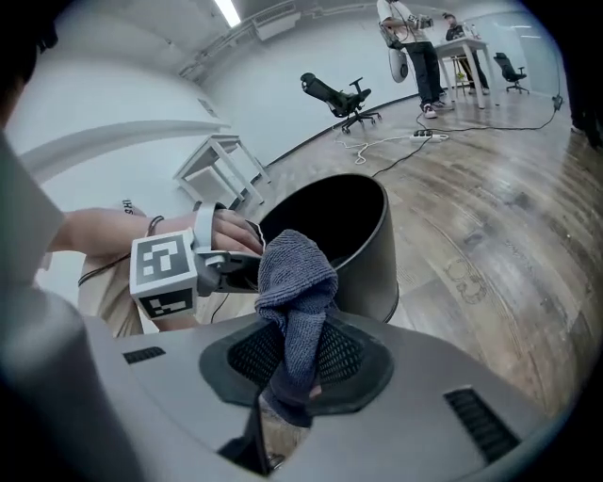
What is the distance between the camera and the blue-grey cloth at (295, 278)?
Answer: Around 0.087 meters
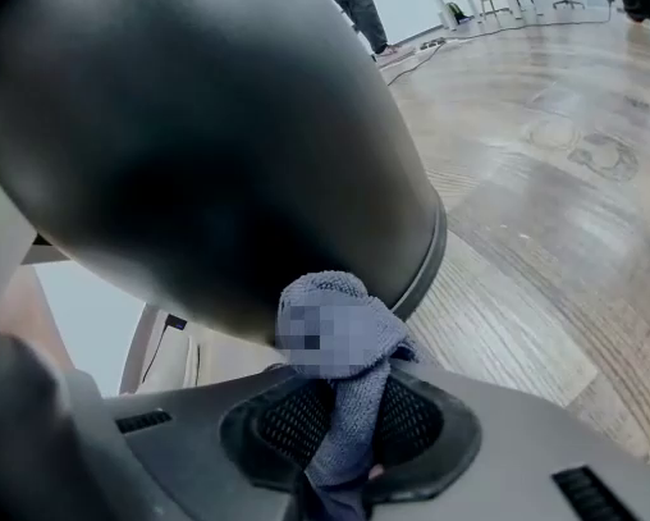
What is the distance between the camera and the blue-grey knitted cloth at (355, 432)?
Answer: Around 0.078 meters
